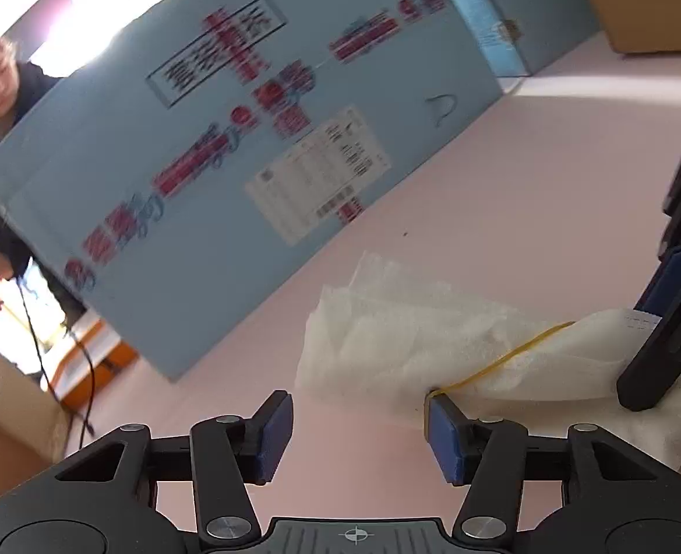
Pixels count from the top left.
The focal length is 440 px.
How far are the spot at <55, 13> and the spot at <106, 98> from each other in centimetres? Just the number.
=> 317.5
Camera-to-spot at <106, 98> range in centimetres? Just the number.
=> 30.5
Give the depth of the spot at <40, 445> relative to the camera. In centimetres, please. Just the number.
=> 41.5
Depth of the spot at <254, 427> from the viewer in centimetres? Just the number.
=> 10.7
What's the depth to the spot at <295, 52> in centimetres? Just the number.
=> 35.1
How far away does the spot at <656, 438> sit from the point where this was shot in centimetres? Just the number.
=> 11.3
